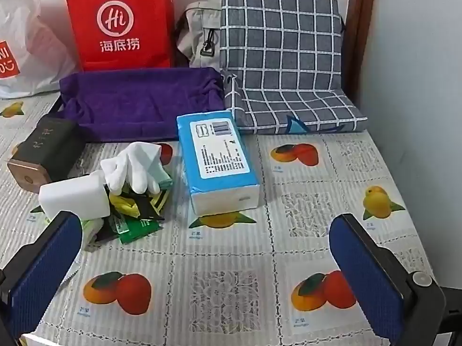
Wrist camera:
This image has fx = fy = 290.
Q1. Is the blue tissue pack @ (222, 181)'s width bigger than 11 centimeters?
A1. No

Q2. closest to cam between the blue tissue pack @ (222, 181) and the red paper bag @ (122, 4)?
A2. Looks like the blue tissue pack.

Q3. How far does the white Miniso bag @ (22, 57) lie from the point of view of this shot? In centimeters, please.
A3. The camera is 54.3 centimeters from the white Miniso bag @ (22, 57).

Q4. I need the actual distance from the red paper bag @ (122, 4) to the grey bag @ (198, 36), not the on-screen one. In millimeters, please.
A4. I'd say 187 millimeters.

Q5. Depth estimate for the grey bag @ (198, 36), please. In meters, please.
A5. Depth: 0.641 meters.

